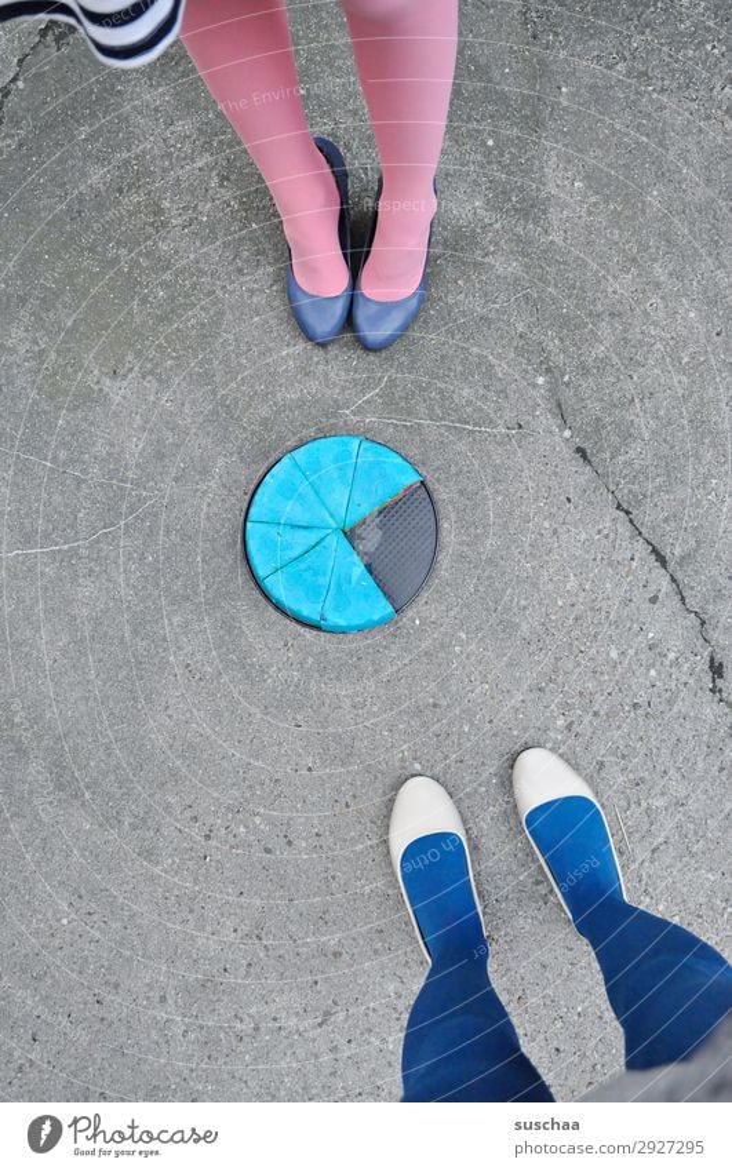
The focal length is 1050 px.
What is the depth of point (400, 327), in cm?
127.4
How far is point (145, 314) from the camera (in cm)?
130.0
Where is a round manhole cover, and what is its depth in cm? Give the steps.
Pixel: (341, 534)
Opposite edges: (320, 629), (363, 438)
Span in pixels = sqrt((363 - 320)^2 + (629 - 438)^2) = 196 px
Actual span: about 23.9 cm
Distance from the camera = focal length * actual span / span in pixels = 1050 * 23.9 / 196 = 128.0 cm
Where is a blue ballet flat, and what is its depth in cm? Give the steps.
Pixel: (309, 303)
Opposite edges: (317, 342), (337, 146)
Span in pixels = sqrt((337 - 317)^2 + (342 - 146)^2) = 197 px
Actual span: about 23.8 cm
Distance from the camera = focal length * actual span / span in pixels = 1050 * 23.8 / 197 = 126.9 cm
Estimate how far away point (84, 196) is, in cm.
130.5
